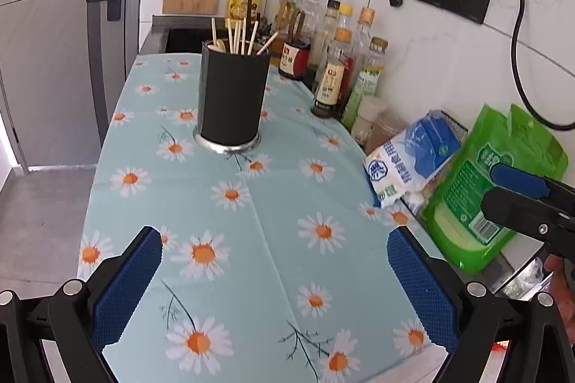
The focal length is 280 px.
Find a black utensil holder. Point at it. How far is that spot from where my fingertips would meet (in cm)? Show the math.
Where the fingertips would meet: at (276, 225), depth: about 13.1 cm
Black utensil holder: at (233, 99), depth: about 41.1 cm
Forward = object depth - fingertip depth = 41.1 - 13.1 = 28.0 cm
Right of the fingertips: about -6.5 cm
Down from the fingertips: about -11.2 cm
Distance = sqrt(forward^2 + right^2 + down^2) = sqrt(28.0^2 + (-6.5)^2 + (-11.2)^2) = 30.8 cm
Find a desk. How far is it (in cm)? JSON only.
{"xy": [201, 211], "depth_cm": 34.9}
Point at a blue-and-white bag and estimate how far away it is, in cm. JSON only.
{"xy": [407, 161], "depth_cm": 42.4}
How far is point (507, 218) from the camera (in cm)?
10.9
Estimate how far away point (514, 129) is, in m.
0.270
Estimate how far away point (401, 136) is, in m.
0.438
